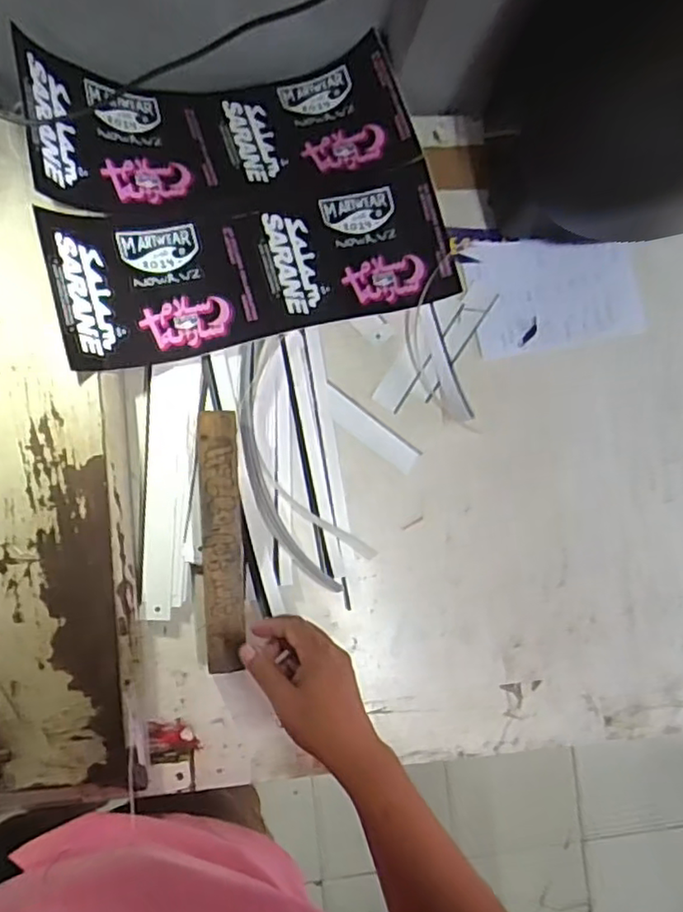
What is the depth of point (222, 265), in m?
0.592
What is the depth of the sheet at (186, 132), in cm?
64.0
